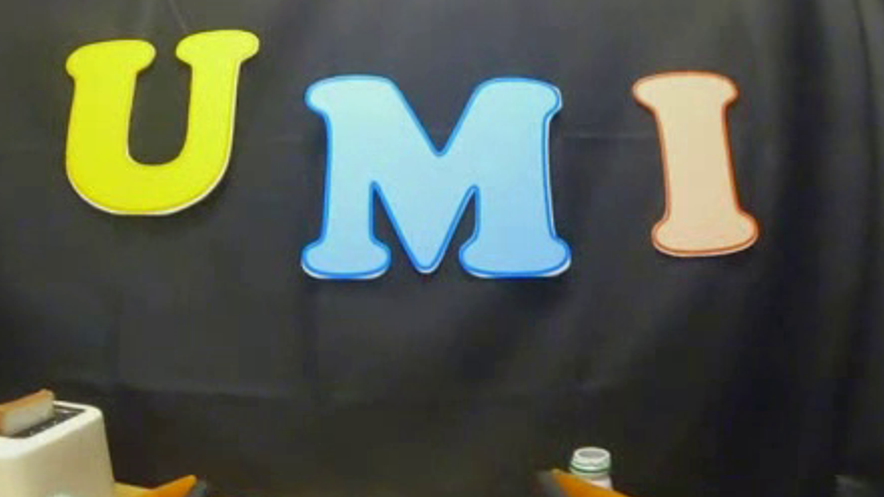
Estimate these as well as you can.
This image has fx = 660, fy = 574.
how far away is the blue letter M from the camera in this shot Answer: 86 cm
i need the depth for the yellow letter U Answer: 89 cm
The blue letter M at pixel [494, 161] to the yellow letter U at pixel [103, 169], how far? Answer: 55 cm
